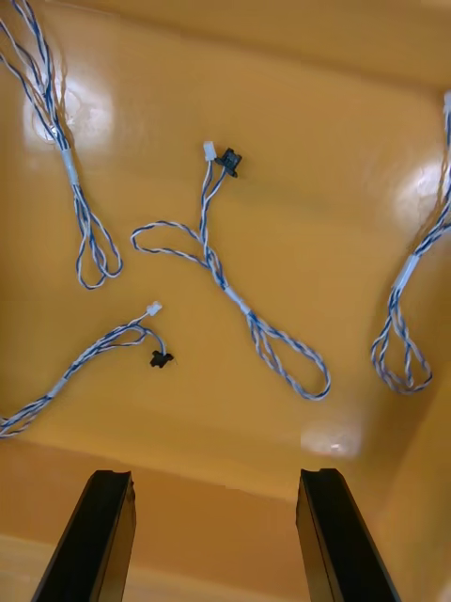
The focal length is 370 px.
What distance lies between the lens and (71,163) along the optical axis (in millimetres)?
197

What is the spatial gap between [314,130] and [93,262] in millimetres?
140

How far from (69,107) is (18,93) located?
2.8 centimetres

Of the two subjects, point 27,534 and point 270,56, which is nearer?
point 270,56

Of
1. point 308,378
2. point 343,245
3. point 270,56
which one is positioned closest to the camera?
point 270,56

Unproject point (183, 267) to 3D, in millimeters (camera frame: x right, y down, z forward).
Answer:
(-19, -19, 214)

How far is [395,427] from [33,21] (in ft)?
1.002

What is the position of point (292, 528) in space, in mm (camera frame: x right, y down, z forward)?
(51, 154, 248)

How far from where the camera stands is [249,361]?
23.0cm

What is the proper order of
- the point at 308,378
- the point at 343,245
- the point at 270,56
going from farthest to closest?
the point at 308,378 > the point at 343,245 > the point at 270,56

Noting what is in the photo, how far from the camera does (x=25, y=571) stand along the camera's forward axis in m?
0.211

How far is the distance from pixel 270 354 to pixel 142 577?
0.145m

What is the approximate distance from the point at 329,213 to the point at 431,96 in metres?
0.072

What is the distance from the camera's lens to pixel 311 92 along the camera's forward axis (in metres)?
0.182

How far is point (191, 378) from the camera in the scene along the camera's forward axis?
237 millimetres

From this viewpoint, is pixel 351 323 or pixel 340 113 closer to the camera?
pixel 340 113

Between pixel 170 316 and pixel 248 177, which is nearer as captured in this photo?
pixel 248 177

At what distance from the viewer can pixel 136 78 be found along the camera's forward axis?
0.609 feet

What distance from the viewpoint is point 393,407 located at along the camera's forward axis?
0.234 meters

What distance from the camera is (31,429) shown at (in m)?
0.259

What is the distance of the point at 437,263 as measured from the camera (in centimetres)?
20.2

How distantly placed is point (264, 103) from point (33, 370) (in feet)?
0.697

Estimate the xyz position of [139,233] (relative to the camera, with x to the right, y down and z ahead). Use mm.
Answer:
(-44, -38, 210)
